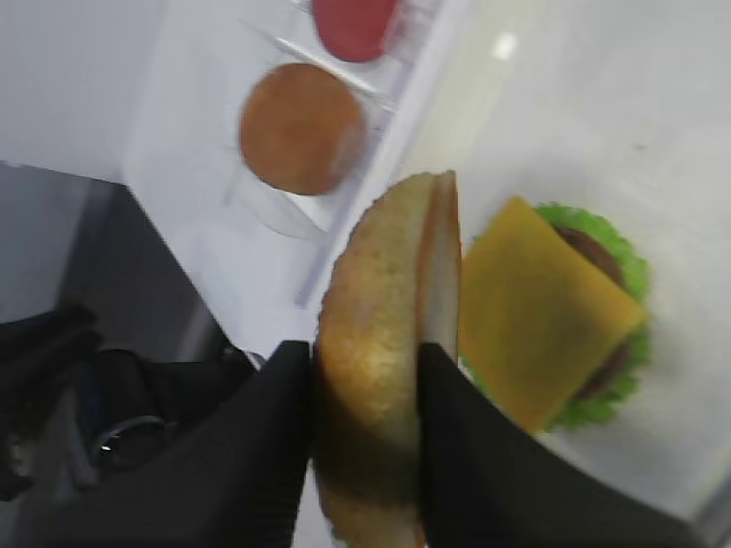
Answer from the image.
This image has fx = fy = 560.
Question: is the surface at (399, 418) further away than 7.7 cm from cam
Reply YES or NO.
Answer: YES

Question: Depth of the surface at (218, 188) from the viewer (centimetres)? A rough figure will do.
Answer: ~61 cm

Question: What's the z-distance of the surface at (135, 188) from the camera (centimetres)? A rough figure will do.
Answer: ~78 cm

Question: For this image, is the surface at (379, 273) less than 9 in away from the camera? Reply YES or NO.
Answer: YES

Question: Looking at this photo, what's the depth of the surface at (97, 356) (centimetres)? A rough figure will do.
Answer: ~42 cm

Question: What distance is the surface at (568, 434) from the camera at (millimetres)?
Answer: ~301 mm

